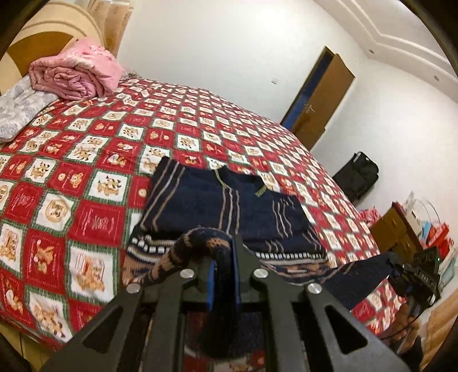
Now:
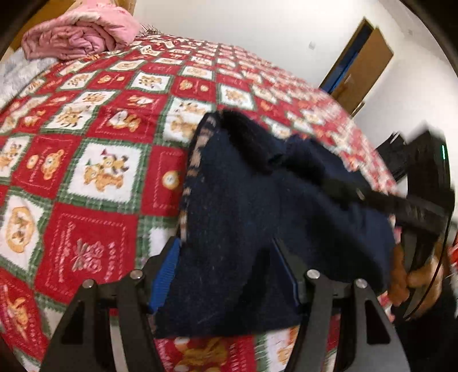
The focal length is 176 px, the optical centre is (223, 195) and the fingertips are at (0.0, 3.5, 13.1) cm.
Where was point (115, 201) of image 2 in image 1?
[114, 200]
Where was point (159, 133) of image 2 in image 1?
[137, 168]
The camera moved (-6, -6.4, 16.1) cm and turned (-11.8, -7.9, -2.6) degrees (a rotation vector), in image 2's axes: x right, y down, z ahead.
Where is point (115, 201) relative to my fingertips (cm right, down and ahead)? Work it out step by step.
Match in image 1: (114, 200)
Lens distortion: large, but it mostly cancels out here
With the camera's turn undone = (114, 200) rotated by (11.8, 7.9, 2.6) degrees = (144, 160)
Disparity in y = 160 - 201 = -41 px
Pixels from centre = 160 - 195 = -35 px
Depth = (focal length * move down - pixels from centre * move ahead) / disparity = (176 * (-6.4) - (-35) * 16.1) / (-41) = (-1126.4 - (-563.5)) / (-41) = -562.9 / (-41) = 13.7 cm
Right of the camera ~ -9.8 cm
Down from the camera ~ 0.5 cm
Offset = (right, down, depth) - fingertips = (-9.8, 0.5, 13.7) - (0.0, 3.5, 13.1) = (-9.8, -3.0, 0.6) cm
Between the fingers? no
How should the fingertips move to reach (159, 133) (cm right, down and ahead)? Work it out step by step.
Match in image 1: (137, 168)
Lens distortion: small
With the camera's turn undone = (137, 168) rotated by (11.8, 7.9, 2.6) degrees = (164, 128)
Disparity in x = 164 - 159 = 5 px, too small to triangulate
Depth ~ 20.8 cm
Right of the camera ~ -8.3 cm
Down from the camera ~ -8.1 cm
Offset = (right, down, depth) - fingertips = (-8.3, -8.1, 20.8) - (0.0, 3.5, 13.1) = (-8.3, -11.6, 7.7) cm
Between the fingers? no
